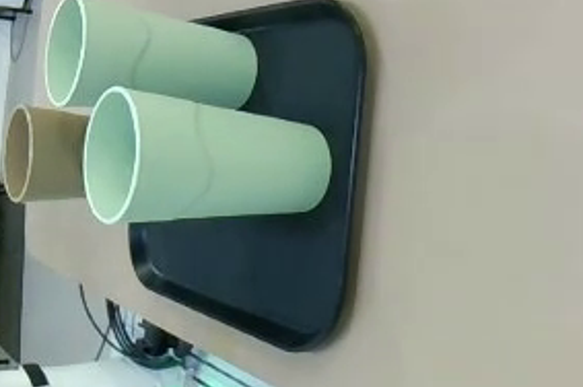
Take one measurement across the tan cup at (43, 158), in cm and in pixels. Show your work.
Physical span ≈ 7.6 cm
Endpoints: (41, 198), (46, 109)
Span in the image = √((46 - 41)² + (198 - 109)²) = 89 px
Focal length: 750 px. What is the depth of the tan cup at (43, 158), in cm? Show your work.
Depth = focal length × physical span / span in the image = 750 × 7.6 / 89 = 64.0 cm
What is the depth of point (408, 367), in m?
0.477
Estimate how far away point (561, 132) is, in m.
0.388
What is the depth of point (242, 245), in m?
0.629
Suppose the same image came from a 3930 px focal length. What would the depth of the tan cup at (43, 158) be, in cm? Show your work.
Depth = focal length × physical span / span in the image = 3930 × 7.6 / 89 = 335.6 cm
